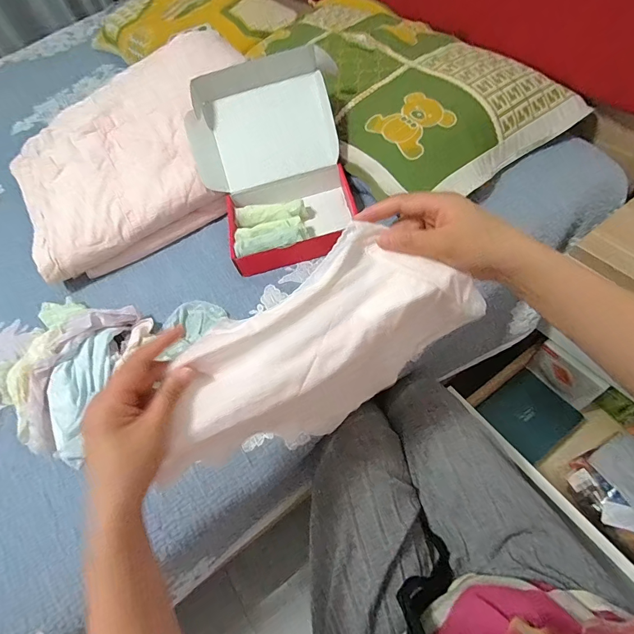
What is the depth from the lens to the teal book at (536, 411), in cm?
78.5
